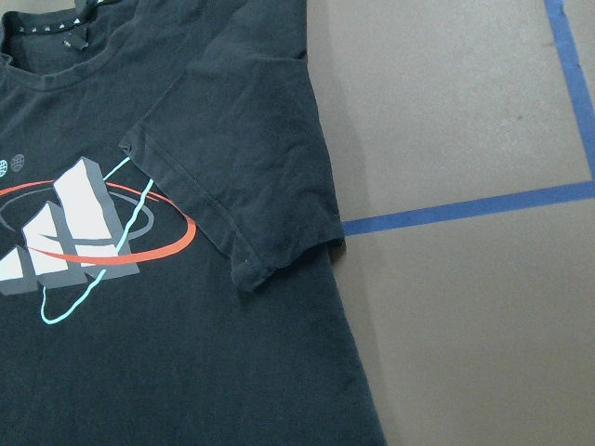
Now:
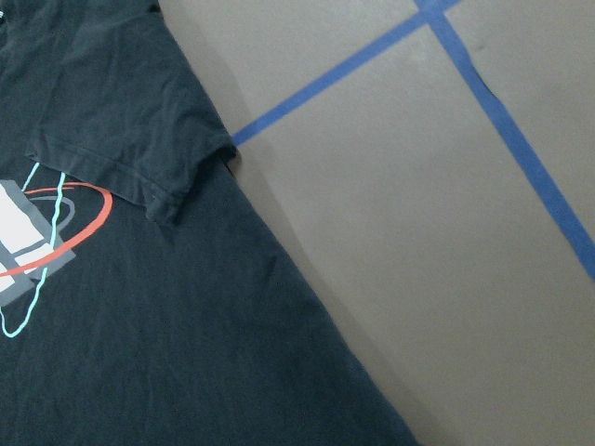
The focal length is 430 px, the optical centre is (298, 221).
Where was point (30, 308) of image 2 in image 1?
[75, 303]
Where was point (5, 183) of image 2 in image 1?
[87, 162]
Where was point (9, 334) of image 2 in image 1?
[46, 319]
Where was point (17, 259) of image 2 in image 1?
[77, 247]
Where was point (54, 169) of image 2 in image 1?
[144, 173]
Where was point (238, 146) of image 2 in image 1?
[346, 237]
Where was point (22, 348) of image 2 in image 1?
[55, 340]
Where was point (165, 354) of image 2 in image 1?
[203, 418]
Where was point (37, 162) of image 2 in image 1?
[128, 157]
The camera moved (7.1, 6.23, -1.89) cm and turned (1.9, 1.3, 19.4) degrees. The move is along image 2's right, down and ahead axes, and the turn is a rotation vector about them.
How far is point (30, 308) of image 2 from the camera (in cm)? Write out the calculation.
Same point in image 1: (75, 303)
Lens distortion: small
Without the rotation = (75, 303) rotated by (-1.9, -1.3, -19.4) degrees = (104, 391)
Disparity in y = 391 − 308 = 83 px
Pixels from centre = 391 − 221 = 170 px
Depth = (focal length × move down − pixels from centre × move ahead) ÷ disparity = (430 × 6.23 − 170 × (-1.89)) ÷ 83 = (2678.9 − (-321.3)) ÷ 83 = 3000.2 ÷ 83 = 36.1 cm
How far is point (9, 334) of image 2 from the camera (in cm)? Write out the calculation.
Same point in image 1: (46, 319)
Lens distortion: small
Without the rotation = (46, 319) rotated by (-1.9, -1.3, -19.4) degrees = (81, 417)
Disparity in y = 417 − 334 = 83 px
Pixels from centre = 417 − 221 = 196 px
Depth = (focal length × move down − pixels from centre × move ahead) ÷ disparity = (430 × 6.23 − 196 × (-1.89)) ÷ 83 = (2678.9 − (-370.44)) ÷ 83 = 3049.34 ÷ 83 = 36.7 cm
